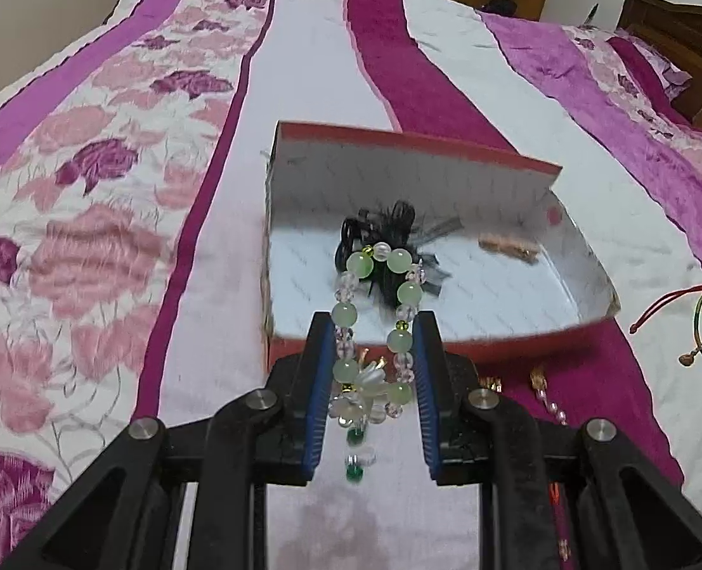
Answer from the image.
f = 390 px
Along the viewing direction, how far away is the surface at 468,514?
19.4 cm.
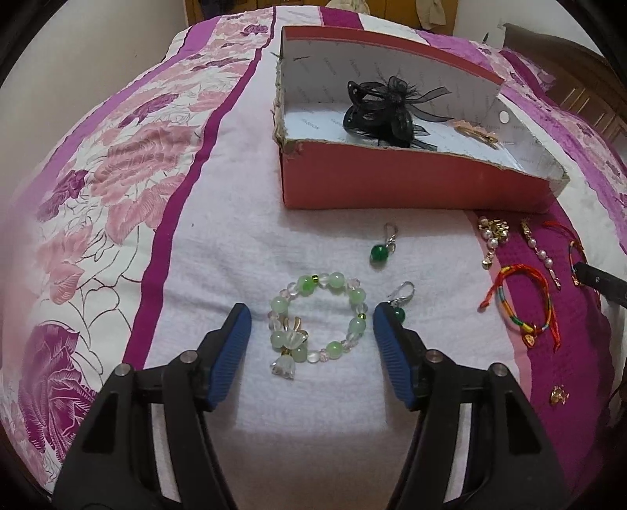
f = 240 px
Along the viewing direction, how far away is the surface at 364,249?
12.4 cm.
